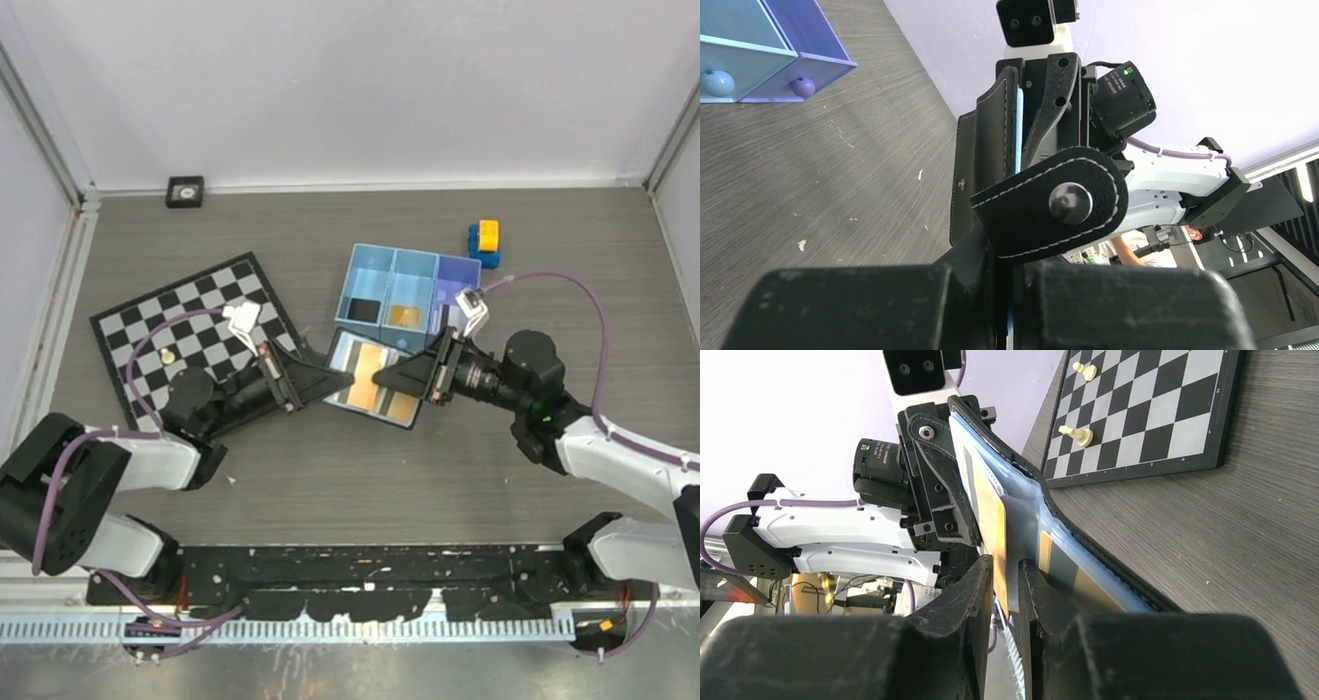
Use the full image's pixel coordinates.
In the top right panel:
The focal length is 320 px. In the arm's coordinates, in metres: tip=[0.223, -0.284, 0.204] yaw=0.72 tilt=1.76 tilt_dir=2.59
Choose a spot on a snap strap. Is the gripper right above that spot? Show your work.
Snap strap: pixel (1065, 204)
Where the gripper would land: (746, 345)
Offset right in the image ≈ -0.035 m (measured in the arm's xy plane; from this camera angle, the point appears right of the landing spot)
Offset up in the image ≈ -0.064 m (measured in the arm's xy plane; from this camera angle, the point appears above the landing spot)
Image right, in the arm's axes = (cos(yaw), sin(yaw)) = (cos(0.72), sin(0.72)) = (0.752, 0.659)
Image up, in the arm's axes = (-sin(yaw), cos(yaw)) = (-0.659, 0.752)
Move = offset right · image right + offset up · image up = -0.035 · (0.752, 0.659) + (-0.064) · (-0.659, 0.752) = (0.016, -0.071) m
New position = tip + move = (0.223, -0.284) + (0.016, -0.071) = (0.239, -0.355) m
Distance to move = √(0.016² + (-0.071)²) = 0.073 m
Lined up (within 0.02 m)? 0.073 ≥ 0.02, so no
